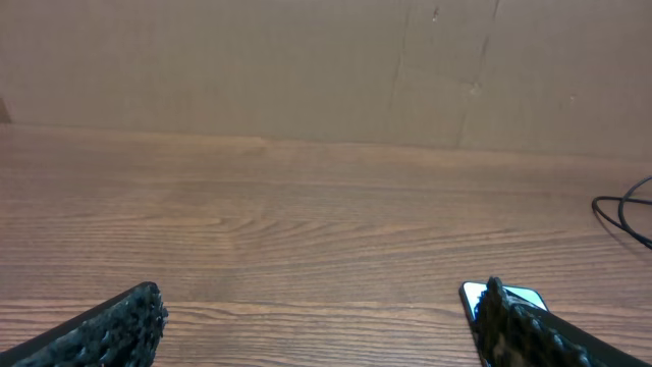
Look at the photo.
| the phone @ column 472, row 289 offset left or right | 141 mm to the right |
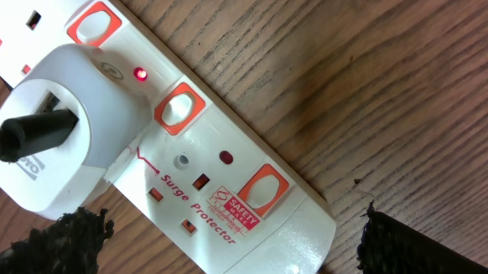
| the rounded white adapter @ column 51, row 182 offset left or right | 68 mm to the left |
